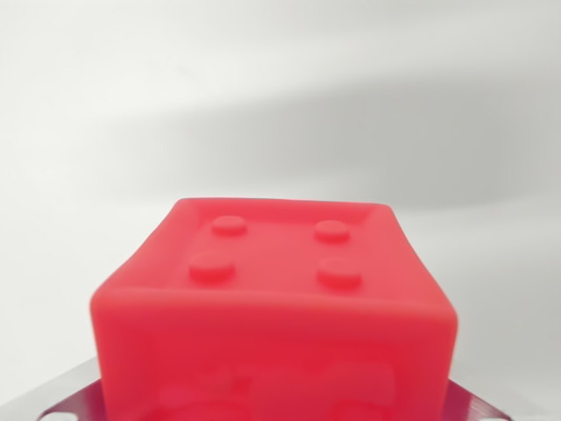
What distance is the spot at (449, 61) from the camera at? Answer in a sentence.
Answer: I'd say 21.2 cm.
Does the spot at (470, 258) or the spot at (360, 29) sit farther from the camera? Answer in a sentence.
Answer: The spot at (470, 258) is the more distant one.
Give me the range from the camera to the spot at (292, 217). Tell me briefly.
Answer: Around 9.9 cm.
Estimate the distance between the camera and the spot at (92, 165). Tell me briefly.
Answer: 23.0 cm from the camera.
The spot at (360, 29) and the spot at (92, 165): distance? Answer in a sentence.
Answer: My estimate is 15.0 cm.
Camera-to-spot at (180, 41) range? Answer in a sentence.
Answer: That's 21.2 cm.
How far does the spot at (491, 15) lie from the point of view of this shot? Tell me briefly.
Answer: About 20.6 cm.
